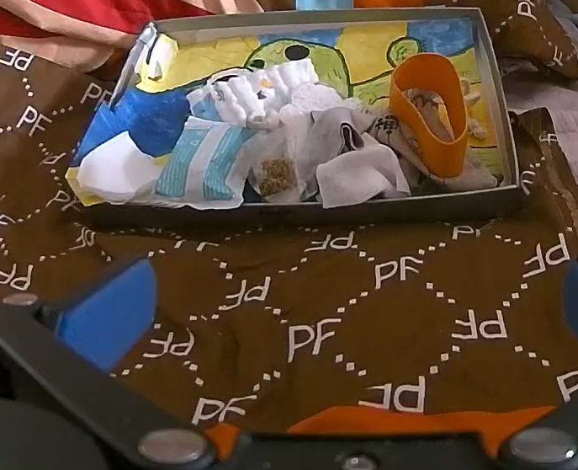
How far is the surface at [30, 160] from where the picture was taken, in centimetres? -> Approximately 58.3 cm.
How far is the surface at [289, 5] from where the picture was taken, in centimetres? -> Approximately 72.6 cm.
How far is the surface at [26, 185] from where the picture was taken, in centimetres? -> Approximately 55.0 cm.
How far is the surface at [453, 444] from where the picture was taken, in centimetres? -> Approximately 6.1 cm.
How far is the surface at [223, 3] from where the picture was taken, in centimetres? -> Approximately 73.9 cm.
How far is the surface at [55, 429] from where the picture was taken, in centimetres? -> Approximately 6.3 cm.
